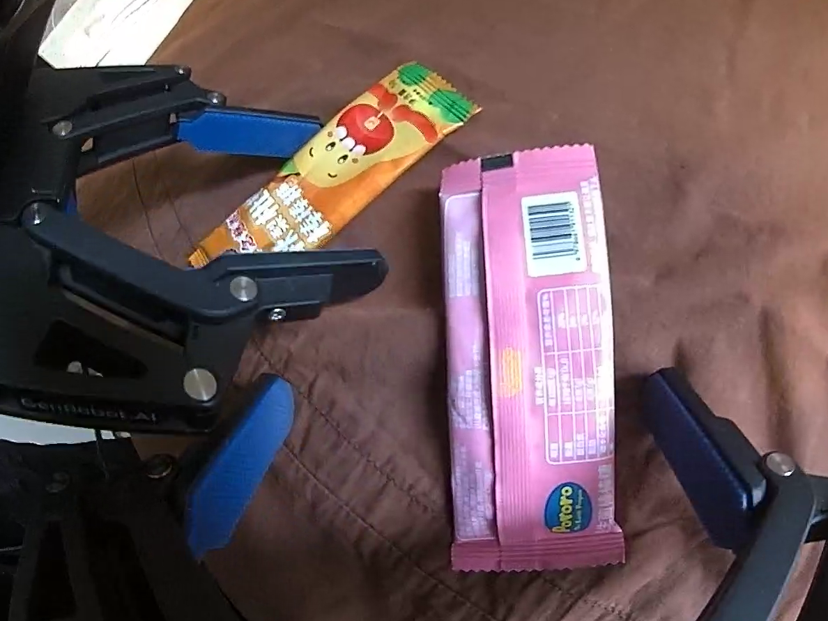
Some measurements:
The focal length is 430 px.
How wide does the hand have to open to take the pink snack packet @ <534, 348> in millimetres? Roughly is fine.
The pink snack packet @ <534, 348> is roughly 44 mm across.

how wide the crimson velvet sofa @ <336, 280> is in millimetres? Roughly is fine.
There isn't a crimson velvet sofa in this view.

